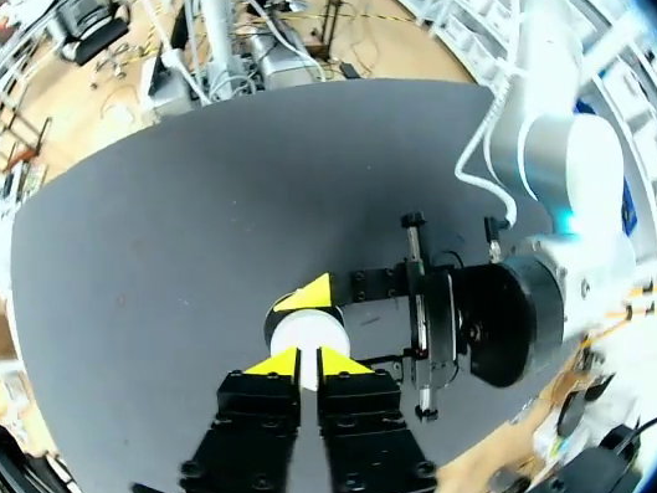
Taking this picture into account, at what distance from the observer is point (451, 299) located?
0.15 m

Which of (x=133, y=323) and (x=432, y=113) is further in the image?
(x=432, y=113)

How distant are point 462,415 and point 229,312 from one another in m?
0.39

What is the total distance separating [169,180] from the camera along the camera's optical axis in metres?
0.33

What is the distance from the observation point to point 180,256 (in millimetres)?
307

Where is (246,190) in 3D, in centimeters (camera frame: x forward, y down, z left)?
(33.9, -7.7, 11.1)

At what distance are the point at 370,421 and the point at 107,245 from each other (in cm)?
41.3

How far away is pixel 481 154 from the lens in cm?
42.4

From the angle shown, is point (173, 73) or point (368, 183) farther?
point (173, 73)

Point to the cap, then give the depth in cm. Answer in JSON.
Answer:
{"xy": [307, 333], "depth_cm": 11.4}

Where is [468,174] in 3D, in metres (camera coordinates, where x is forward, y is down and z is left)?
(0.406, -0.128, -0.251)

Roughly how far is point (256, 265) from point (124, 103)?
71.74 inches

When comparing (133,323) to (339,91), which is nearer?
(133,323)

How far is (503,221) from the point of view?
0.586 ft

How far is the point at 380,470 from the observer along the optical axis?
0.05 metres

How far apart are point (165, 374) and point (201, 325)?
0.303 ft

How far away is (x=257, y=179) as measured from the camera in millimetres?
345

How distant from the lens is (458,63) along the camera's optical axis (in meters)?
1.61
